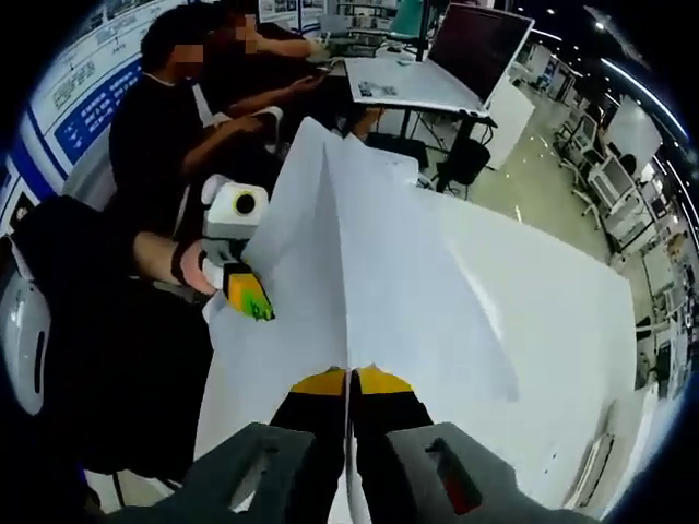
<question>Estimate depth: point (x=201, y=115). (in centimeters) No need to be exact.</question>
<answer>It's about 69 cm away.</answer>
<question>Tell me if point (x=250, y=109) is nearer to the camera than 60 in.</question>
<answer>yes</answer>
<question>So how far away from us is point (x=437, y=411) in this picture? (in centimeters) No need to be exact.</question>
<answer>Estimated at 24 cm.</answer>
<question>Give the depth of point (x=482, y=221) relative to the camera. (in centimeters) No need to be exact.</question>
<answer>37 cm, roughly.</answer>
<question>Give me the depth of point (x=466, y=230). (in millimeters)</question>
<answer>I'd say 360 mm.</answer>
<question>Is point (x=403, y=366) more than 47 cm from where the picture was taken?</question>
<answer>no</answer>
